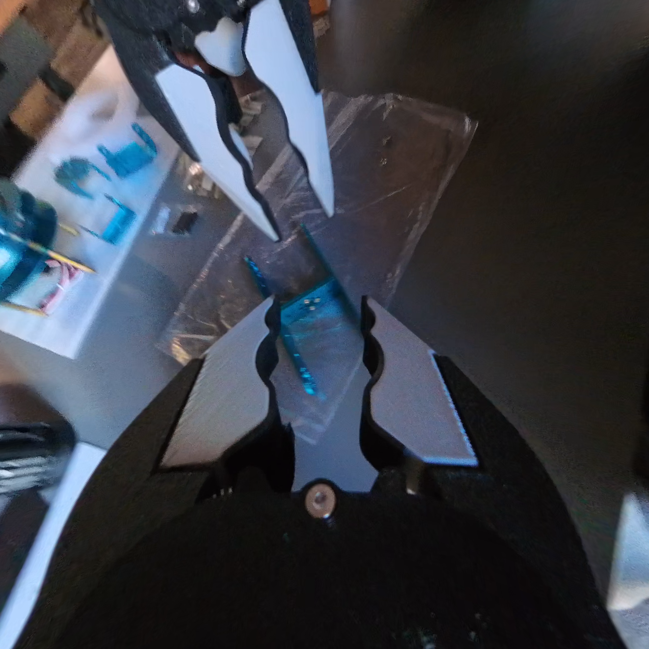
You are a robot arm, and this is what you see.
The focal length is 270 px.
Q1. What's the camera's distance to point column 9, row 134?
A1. 112.2 cm.

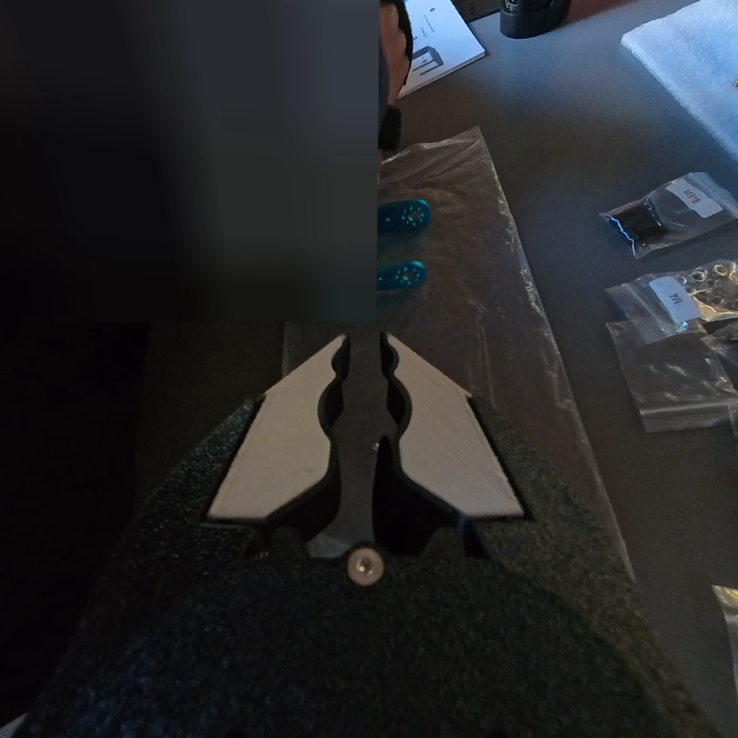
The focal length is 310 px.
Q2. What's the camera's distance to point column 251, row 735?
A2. 3.6 cm.

